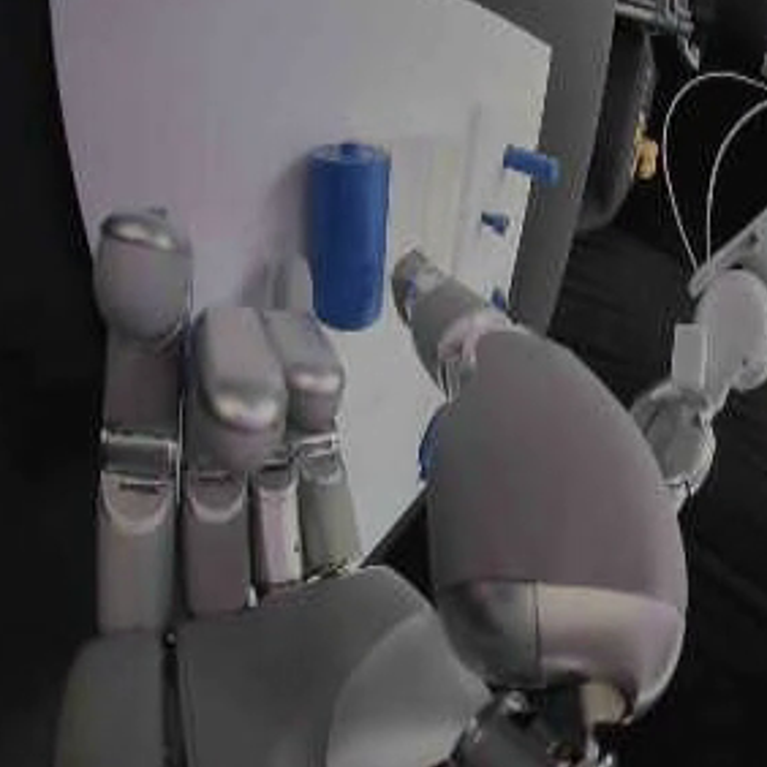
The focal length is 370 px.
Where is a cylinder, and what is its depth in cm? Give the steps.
Pixel: (349, 235)
Endpoints: (307, 234), (388, 238)
Span in the image = sqrt((388 - 307)**2 + (238 - 234)**2) = 81 px
Physical span ~ 3.2 cm
Depth = focal length * physical span / span in the image = 370 * 3.2 / 81 = 14.6 cm
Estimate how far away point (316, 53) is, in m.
0.123
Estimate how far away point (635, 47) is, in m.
0.907
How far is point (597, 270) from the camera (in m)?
1.879
